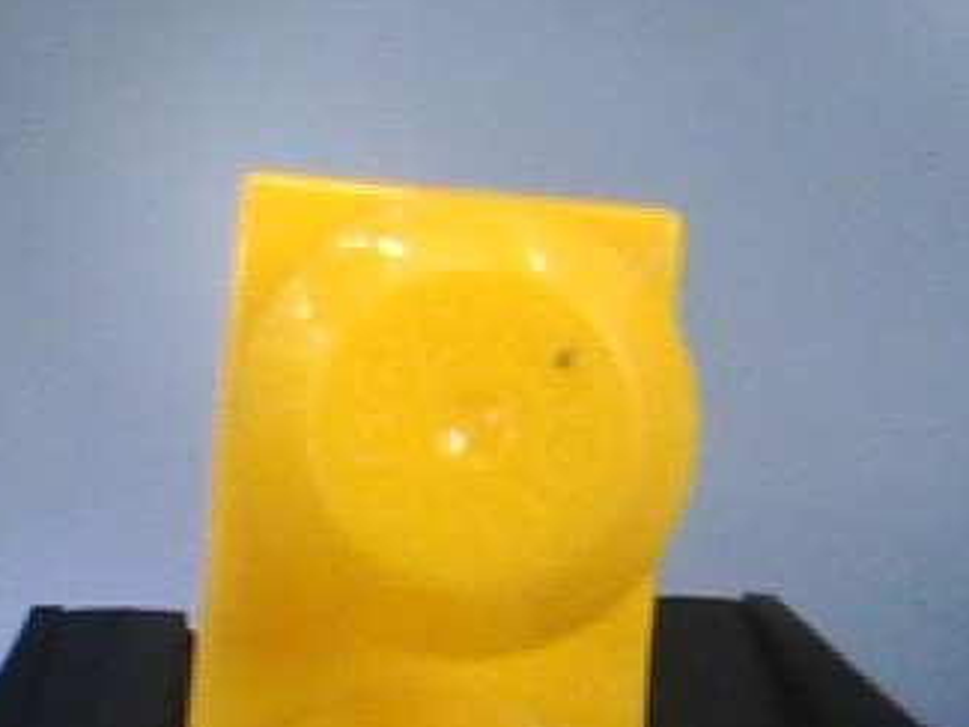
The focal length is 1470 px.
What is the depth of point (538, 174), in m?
1.218
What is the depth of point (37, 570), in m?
1.076
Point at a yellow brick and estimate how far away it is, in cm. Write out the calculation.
Location: (448, 516)
Edge pixels: (203, 625), (647, 651)
Span in the image = √((647 - 203)² + (651 - 625)²) = 445 px
Actual span ≈ 3.1 cm
Depth = focal length × actual span / span in the image = 1470 × 3.1 / 445 = 10.2 cm
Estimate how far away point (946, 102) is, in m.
1.294
